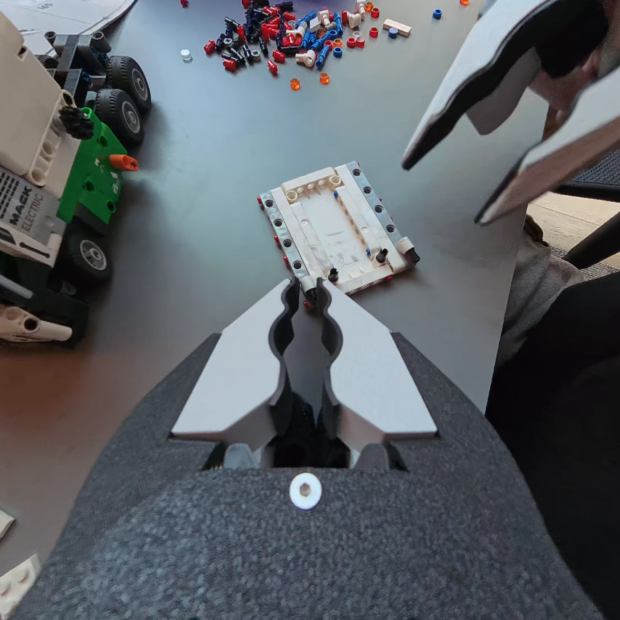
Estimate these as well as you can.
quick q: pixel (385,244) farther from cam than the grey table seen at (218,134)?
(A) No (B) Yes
A

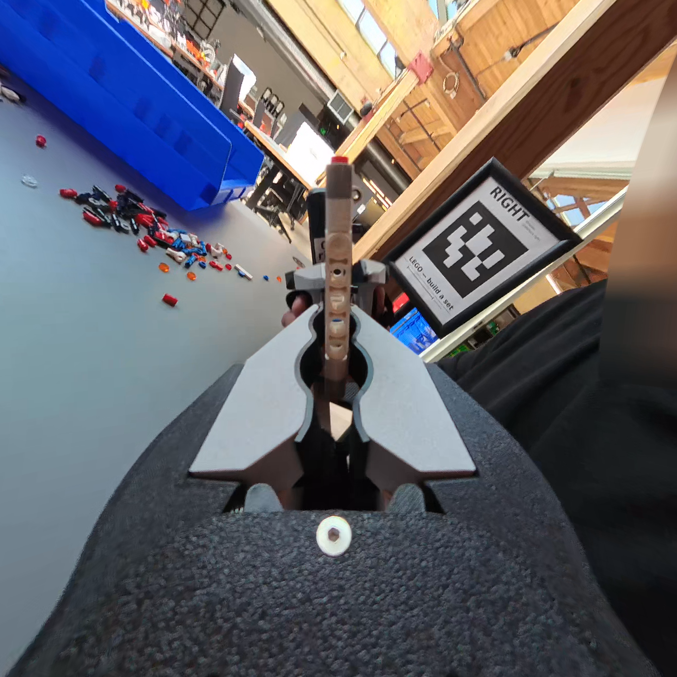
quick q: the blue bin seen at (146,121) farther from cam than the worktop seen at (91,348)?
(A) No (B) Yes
B

